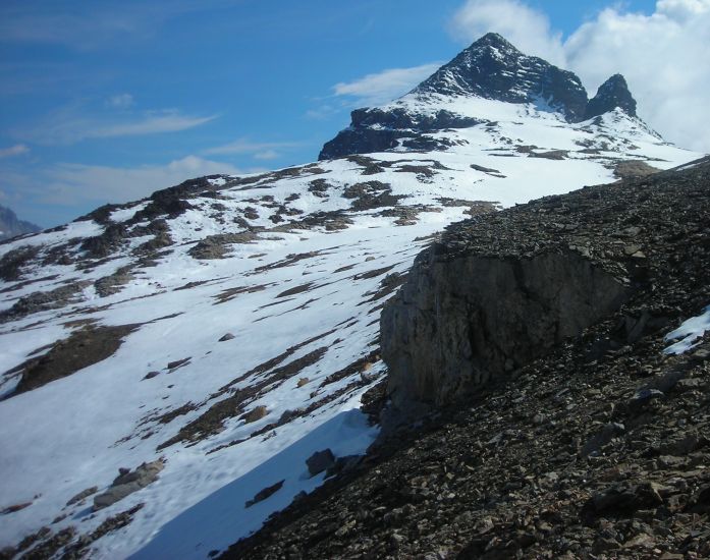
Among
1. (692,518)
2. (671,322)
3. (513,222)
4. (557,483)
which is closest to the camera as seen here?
(692,518)

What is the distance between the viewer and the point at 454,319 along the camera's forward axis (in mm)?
14852

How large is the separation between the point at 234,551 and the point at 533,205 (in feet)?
51.4

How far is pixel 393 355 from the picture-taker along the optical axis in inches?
687

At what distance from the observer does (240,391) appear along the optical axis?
2936 cm

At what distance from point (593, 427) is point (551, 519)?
2.57 metres

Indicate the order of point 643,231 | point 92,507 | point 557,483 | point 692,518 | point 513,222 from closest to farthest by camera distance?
1. point 692,518
2. point 557,483
3. point 643,231
4. point 513,222
5. point 92,507

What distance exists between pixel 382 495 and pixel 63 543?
16.0 m

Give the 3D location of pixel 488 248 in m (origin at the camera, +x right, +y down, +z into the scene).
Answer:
(3.71, -0.86, 15.20)

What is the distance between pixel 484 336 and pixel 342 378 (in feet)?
34.8

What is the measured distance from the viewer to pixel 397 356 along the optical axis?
17281 millimetres

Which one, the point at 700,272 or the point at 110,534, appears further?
the point at 110,534

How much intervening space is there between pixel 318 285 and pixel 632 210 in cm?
3972

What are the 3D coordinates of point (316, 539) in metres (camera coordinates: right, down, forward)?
(-0.73, 4.86, 10.27)

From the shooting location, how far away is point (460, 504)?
834cm

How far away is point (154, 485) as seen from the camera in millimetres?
21266

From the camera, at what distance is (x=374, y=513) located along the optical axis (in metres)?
9.71

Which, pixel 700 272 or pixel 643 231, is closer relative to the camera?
pixel 700 272

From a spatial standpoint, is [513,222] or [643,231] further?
[513,222]

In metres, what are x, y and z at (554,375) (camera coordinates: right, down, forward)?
(4.20, 2.00, 11.51)

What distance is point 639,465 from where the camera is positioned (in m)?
6.57

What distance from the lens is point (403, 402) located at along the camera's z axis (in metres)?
16.4

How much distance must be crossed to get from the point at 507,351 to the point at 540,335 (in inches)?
36.9
